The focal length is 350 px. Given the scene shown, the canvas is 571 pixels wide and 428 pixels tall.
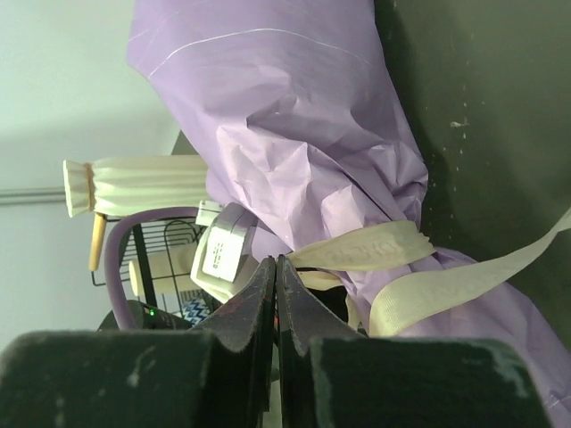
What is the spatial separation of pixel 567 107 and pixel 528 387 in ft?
0.782

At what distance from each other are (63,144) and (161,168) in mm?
444

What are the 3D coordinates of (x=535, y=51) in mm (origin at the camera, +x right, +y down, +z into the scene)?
(156, -103, 215)

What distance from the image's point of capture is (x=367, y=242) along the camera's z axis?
0.539 feet

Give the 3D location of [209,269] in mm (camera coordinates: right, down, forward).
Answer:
(-49, 34, 226)

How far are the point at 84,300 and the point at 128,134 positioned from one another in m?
0.406

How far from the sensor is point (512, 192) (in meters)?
0.232

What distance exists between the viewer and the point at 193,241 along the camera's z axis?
0.674m

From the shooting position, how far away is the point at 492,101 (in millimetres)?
238

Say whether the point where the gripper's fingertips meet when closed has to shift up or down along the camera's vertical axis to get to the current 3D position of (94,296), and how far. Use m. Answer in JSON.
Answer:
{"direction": "down", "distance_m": 0.172}

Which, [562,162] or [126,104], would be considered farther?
[126,104]

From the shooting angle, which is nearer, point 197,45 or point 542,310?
point 197,45

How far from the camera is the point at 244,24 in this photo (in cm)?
19.2

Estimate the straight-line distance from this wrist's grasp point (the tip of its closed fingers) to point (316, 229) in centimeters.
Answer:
3.5

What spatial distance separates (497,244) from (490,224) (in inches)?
0.59

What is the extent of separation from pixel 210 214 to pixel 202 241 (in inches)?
0.74

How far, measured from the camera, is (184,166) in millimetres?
478

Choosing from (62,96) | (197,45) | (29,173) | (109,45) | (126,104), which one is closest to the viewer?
(197,45)

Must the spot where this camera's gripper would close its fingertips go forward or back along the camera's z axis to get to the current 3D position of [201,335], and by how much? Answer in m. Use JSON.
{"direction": "back", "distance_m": 0.115}

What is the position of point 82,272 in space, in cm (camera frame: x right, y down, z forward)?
(-49.5, 13.5, 84.5)

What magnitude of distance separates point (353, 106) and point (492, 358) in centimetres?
17.8

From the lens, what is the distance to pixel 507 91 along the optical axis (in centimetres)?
23.0

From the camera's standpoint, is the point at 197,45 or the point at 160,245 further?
the point at 160,245

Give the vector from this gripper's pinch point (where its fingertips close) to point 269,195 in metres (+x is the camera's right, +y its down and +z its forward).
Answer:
(-0.004, -0.031, 0.027)

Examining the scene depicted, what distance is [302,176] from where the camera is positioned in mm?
169

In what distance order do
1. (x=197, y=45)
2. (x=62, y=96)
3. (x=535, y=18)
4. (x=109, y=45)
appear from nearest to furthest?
(x=197, y=45) < (x=535, y=18) < (x=109, y=45) < (x=62, y=96)

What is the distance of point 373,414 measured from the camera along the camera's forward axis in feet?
0.097
